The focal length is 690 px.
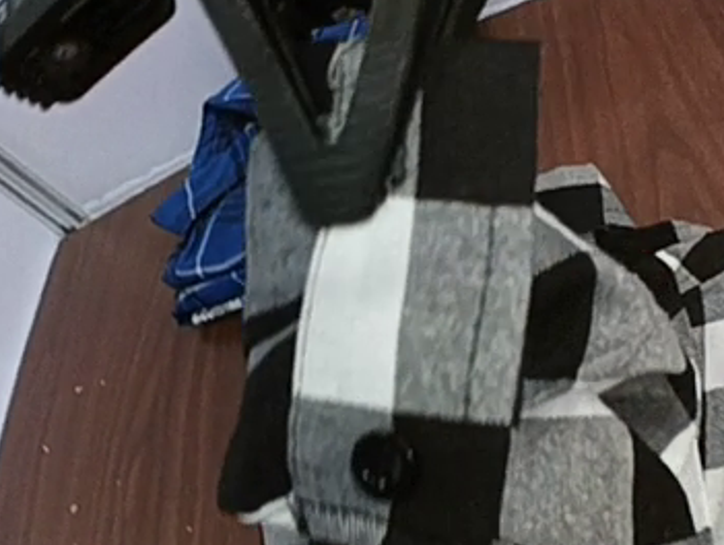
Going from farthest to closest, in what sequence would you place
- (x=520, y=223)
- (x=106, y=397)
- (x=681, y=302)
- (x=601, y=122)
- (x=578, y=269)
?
(x=106, y=397) > (x=601, y=122) > (x=681, y=302) > (x=578, y=269) > (x=520, y=223)

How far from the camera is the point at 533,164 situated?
0.120 m

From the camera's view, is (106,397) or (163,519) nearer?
(163,519)

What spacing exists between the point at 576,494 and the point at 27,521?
19.64 inches

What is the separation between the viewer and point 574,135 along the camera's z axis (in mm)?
391

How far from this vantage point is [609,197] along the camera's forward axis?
1.002ft

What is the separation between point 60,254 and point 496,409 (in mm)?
710

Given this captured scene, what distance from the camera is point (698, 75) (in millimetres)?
361

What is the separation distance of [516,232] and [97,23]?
0.129 m

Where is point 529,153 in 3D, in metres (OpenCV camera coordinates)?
(0.030, -0.021, 0.121)

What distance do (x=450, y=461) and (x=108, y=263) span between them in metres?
0.589

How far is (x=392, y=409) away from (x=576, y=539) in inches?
2.83

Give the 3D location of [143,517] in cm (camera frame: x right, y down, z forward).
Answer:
(-14.6, 15.9, 42.5)

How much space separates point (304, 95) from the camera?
0.454ft

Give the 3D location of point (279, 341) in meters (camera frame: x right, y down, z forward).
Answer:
(-0.016, 0.013, 0.134)

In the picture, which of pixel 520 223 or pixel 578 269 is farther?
pixel 578 269

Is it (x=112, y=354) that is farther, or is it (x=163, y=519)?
(x=112, y=354)

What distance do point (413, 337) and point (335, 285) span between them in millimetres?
18

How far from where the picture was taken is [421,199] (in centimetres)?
12.5

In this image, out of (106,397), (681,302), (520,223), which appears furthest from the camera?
(106,397)

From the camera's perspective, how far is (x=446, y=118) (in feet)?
0.414

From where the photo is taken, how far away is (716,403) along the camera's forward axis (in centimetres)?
24.9

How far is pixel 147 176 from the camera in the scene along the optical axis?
0.734 m
